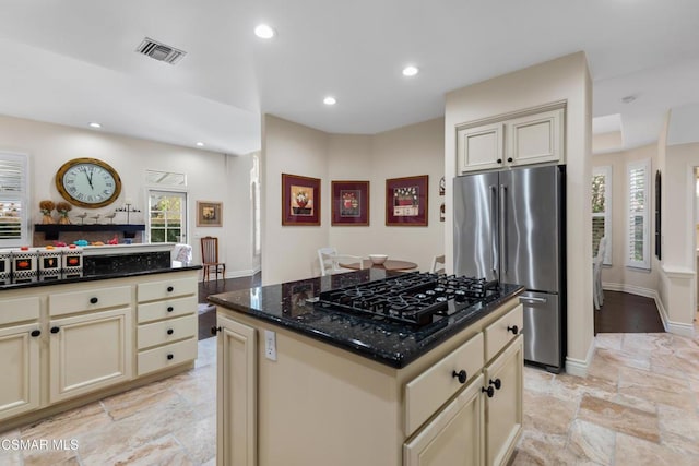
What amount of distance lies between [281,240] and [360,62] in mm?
2420

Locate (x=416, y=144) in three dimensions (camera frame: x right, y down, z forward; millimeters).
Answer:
(967, -1274, 4559)

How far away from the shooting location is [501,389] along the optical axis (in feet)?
4.92

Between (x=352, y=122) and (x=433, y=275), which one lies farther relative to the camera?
(x=352, y=122)

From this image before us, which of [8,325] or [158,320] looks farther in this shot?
[158,320]

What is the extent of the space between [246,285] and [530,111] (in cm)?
585

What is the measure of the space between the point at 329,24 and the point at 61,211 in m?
5.89

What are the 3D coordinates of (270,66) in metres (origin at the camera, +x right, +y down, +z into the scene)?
(-0.71, -1.50, 2.84)

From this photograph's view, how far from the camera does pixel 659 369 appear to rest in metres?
2.77

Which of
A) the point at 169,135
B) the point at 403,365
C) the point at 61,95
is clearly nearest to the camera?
the point at 403,365

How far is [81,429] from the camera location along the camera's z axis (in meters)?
1.98

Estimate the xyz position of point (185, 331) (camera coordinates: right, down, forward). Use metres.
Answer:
(-1.38, 0.83, 2.66)

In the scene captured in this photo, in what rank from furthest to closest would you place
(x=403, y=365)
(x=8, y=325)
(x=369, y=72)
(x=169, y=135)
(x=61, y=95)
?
(x=169, y=135)
(x=61, y=95)
(x=369, y=72)
(x=8, y=325)
(x=403, y=365)

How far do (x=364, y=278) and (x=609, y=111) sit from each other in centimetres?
412

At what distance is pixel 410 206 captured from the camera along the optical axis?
4609mm

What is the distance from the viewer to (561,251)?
2645mm

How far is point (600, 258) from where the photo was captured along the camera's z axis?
4703 millimetres

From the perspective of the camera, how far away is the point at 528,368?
2811mm

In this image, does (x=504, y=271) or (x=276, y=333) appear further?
(x=504, y=271)

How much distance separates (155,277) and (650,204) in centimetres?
723

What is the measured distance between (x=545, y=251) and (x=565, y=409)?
1165mm

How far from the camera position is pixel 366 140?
5.01m

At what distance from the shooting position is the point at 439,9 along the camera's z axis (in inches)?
81.8
